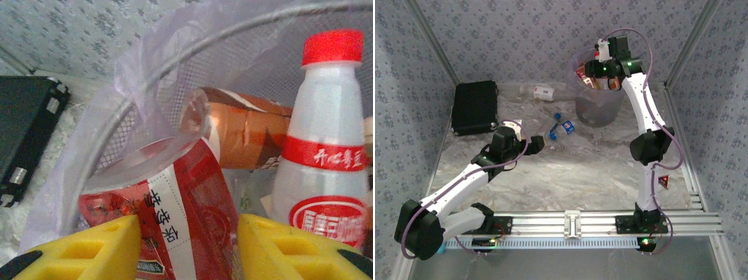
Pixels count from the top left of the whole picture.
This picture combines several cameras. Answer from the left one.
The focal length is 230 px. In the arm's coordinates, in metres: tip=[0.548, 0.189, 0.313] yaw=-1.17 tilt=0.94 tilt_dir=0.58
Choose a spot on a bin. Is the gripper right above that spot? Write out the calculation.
Bin: at (135, 87)
Going straight down, the gripper lands at: (191, 227)
Gap right in the image ≈ -0.037 m
Gap up in the image ≈ 0.087 m
Image right, in the arm's axes = (cos(yaw), sin(yaw)) = (cos(-1.17), sin(-1.17)) = (0.390, -0.921)
Image up, in the arm's axes = (-sin(yaw), cos(yaw)) = (0.921, 0.390)
Move = gap right · image right + gap up · image up = -0.037 · (0.390, -0.921) + 0.087 · (0.921, 0.390) = (0.066, 0.068) m
New position = tip + move = (0.548, 0.189) + (0.066, 0.068) = (0.614, 0.257) m
Distance to move = √(0.066² + 0.068²) = 0.095 m
Lined up (within 0.02 m)? 0.095 ≥ 0.02, so no
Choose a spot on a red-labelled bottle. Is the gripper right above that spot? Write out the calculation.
Red-labelled bottle: at (323, 154)
Going straight down, the gripper lands at: (191, 227)
Gap right in the image ≈ 0.069 m
Gap up in the image ≈ 0.038 m
Image right, in the arm's axes = (cos(yaw), sin(yaw)) = (cos(-1.17), sin(-1.17)) = (0.390, -0.921)
Image up, in the arm's axes = (-sin(yaw), cos(yaw)) = (0.921, 0.390)
Move = gap right · image right + gap up · image up = 0.069 · (0.390, -0.921) + 0.038 · (0.921, 0.390) = (0.062, -0.049) m
New position = tip + move = (0.548, 0.189) + (0.062, -0.049) = (0.610, 0.140) m
Distance to move = √(0.062² + (-0.049)²) = 0.079 m
Lined up (within 0.02 m)? 0.079 ≥ 0.02, so no
